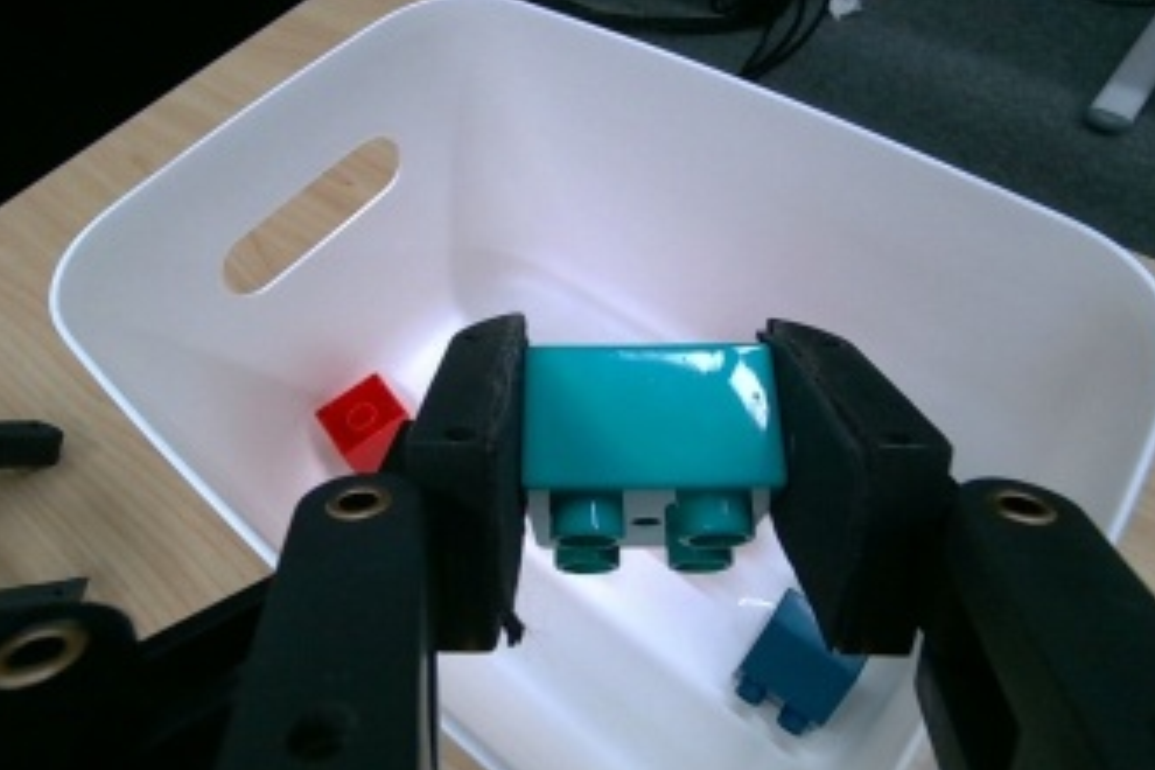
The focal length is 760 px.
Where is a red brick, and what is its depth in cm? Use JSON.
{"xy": [365, 421], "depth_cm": 32.1}
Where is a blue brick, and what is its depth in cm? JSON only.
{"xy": [789, 659], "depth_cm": 25.2}
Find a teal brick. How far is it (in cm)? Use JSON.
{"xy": [649, 421], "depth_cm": 9.8}
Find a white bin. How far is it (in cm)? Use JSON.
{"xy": [631, 131], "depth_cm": 27.1}
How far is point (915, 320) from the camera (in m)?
0.243
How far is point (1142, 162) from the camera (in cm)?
126.7
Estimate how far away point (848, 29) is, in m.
1.532
